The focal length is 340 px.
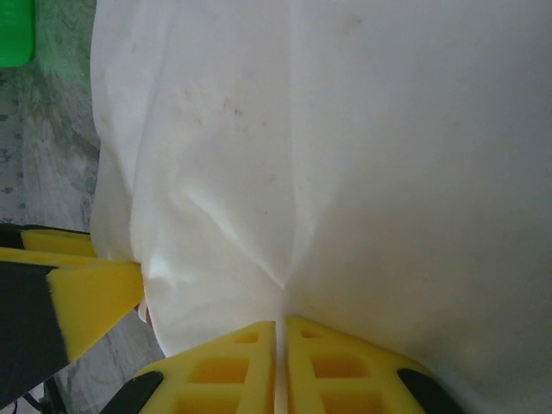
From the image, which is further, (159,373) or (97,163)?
(97,163)

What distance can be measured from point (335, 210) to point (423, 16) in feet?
0.14

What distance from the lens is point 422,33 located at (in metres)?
0.06

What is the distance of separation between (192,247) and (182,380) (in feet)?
0.17

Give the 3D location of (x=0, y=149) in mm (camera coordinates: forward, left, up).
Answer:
(524, 435, 91)

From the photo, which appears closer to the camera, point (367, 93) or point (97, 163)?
point (367, 93)

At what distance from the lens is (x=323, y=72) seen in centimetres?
7.4

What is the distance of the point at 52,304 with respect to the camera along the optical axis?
0.12 metres

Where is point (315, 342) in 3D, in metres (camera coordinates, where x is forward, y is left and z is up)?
(0.075, -0.009, -0.030)

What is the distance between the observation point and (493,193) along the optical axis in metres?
0.06

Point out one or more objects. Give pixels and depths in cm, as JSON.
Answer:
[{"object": "white t-shirt", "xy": [345, 155], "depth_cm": 7.3}]

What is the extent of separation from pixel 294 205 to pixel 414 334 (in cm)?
3.8

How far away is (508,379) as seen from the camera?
6.0 centimetres

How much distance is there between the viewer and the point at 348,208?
0.07 metres

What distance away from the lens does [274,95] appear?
8.4 cm

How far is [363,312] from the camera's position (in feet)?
0.25

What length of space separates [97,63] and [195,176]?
0.08 meters
